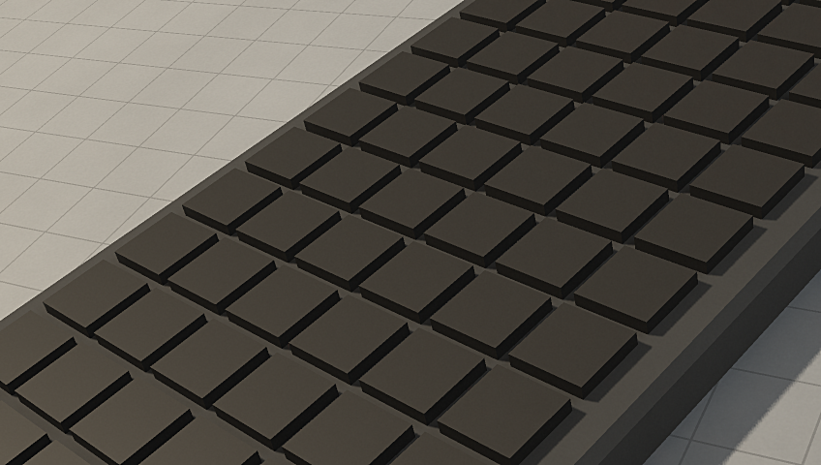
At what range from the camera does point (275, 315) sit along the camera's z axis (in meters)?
0.25

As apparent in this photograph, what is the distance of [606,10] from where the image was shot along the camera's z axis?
325 millimetres

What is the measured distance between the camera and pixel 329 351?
0.24m

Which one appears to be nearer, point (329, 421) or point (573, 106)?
point (329, 421)

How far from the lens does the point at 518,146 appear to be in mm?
279

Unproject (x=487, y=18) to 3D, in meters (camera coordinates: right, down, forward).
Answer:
(0.020, -0.055, 0.328)

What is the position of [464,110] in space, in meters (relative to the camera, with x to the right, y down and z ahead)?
(0.012, -0.028, 0.294)

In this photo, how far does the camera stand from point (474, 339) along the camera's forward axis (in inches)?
9.09

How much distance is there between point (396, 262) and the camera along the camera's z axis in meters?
0.25

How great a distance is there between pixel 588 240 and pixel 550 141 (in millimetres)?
37

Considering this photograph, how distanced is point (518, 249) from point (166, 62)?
6.79 inches

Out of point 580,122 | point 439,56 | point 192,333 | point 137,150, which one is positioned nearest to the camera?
point 192,333

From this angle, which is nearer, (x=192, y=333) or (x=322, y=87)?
(x=192, y=333)

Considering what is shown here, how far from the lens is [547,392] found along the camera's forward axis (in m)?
0.22

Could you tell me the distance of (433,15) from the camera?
0.37m

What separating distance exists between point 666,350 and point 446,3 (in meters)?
0.18

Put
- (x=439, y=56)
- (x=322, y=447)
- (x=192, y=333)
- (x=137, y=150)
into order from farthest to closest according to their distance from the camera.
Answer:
(x=137, y=150) > (x=439, y=56) > (x=192, y=333) > (x=322, y=447)

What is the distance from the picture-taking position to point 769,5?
1.002 ft

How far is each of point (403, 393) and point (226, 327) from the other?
0.142ft

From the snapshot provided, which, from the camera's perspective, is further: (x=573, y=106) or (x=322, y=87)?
(x=322, y=87)

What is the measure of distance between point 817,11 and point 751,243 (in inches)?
3.32

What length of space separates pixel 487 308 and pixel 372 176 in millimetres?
55

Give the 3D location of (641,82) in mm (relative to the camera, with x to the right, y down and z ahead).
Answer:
(52, -34, 289)
